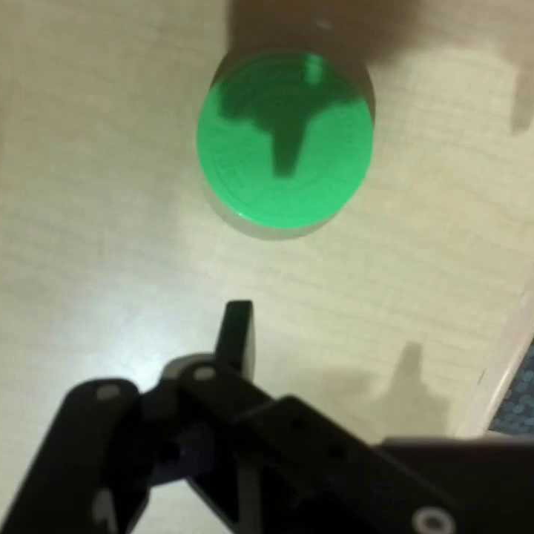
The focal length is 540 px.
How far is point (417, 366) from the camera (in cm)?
27.3
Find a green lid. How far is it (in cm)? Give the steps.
Position in the image: (284, 132)
Edge pixels: (285, 52), (285, 228)
Span in the image = 228 - 52 = 176 px
Physical span ~ 6.3 cm
Distance from the camera = focal length * physical span / span in the image = 540 * 6.3 / 176 = 19.3 cm
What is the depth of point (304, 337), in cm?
26.1
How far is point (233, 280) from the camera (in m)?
0.248
